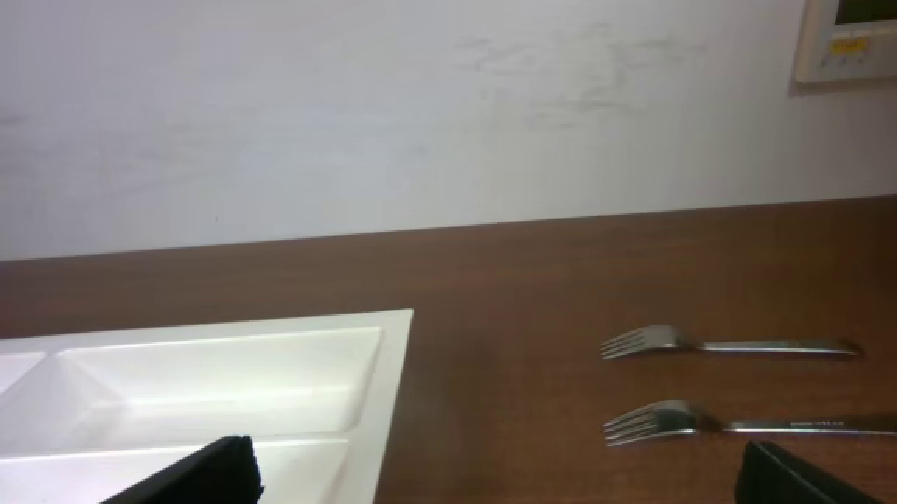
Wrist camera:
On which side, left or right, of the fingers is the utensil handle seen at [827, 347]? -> right
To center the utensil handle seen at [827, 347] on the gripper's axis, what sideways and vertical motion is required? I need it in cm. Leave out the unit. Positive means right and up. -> (+24.7, -13.0)
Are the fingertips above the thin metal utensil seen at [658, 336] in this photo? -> no
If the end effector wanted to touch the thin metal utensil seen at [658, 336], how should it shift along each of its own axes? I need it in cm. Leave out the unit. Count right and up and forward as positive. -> (+12.8, -13.5, +27.0)
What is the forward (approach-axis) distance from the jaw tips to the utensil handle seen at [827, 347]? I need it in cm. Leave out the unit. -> 24.6
